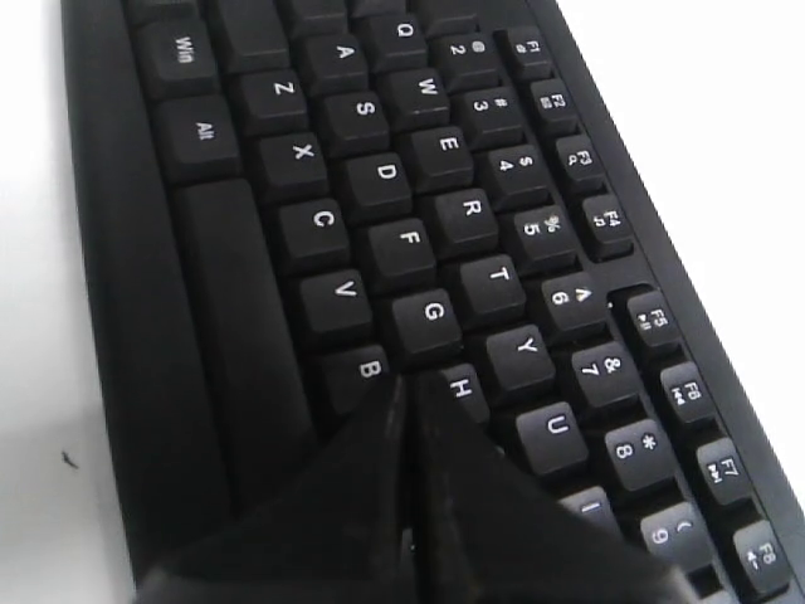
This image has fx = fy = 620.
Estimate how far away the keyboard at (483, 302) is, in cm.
15.1
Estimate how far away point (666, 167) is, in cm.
20.8
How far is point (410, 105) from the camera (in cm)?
16.4
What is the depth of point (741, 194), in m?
0.211
